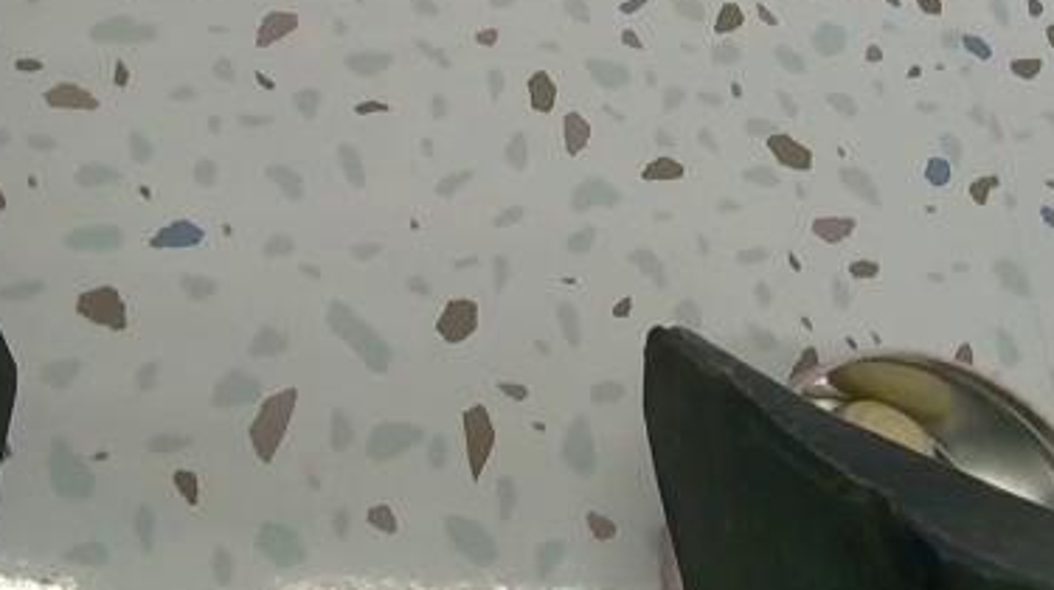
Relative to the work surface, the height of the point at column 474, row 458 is 0.000 metres.
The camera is 0.384 metres above the work surface.
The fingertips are 0.242 metres off the work surface.
